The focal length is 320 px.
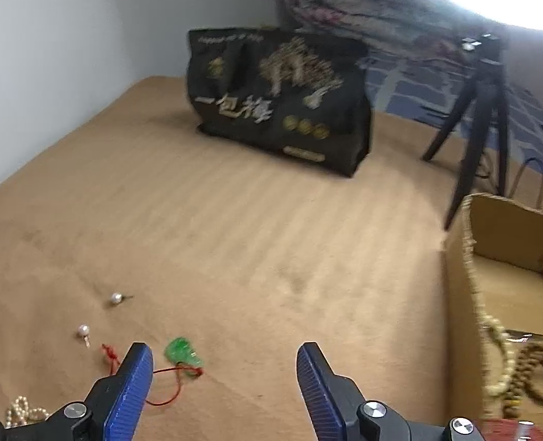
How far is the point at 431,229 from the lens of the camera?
0.935 feet

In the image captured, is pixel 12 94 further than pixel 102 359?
Yes

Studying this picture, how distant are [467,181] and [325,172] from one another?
0.519ft

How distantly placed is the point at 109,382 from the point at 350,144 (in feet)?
0.998

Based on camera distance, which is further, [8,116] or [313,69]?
[8,116]

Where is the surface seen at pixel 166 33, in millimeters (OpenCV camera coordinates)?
(-220, -445, 610)

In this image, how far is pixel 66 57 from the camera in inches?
16.87

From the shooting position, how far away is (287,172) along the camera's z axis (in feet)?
1.140

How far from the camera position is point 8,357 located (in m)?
0.179

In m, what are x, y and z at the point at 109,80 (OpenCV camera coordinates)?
(-0.310, -0.298, 0.533)

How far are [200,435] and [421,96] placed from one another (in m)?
0.729

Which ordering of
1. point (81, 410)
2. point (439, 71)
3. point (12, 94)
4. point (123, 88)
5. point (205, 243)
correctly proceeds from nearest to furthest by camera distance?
point (81, 410) < point (205, 243) < point (12, 94) < point (123, 88) < point (439, 71)

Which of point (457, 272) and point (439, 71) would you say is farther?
point (439, 71)

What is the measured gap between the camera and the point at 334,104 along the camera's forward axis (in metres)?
0.308

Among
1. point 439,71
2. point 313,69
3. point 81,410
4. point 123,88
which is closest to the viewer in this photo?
point 81,410

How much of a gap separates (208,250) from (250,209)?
0.203 feet

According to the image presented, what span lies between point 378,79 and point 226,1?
46.6 cm

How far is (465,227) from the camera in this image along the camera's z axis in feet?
0.640

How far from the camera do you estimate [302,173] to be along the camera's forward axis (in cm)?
34.7

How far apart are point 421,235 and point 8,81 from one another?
2.016ft

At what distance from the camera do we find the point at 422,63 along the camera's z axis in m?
0.862

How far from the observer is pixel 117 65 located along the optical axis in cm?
53.5

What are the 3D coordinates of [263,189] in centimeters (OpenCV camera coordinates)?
(-0.8, -3.2, 32.5)
